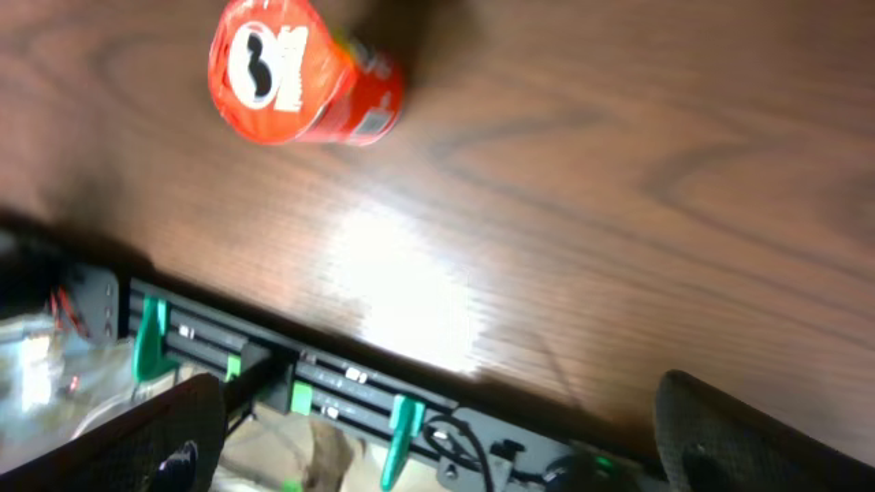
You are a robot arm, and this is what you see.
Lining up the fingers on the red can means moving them 62 mm left and 51 mm up.
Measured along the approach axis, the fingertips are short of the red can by 152 mm.
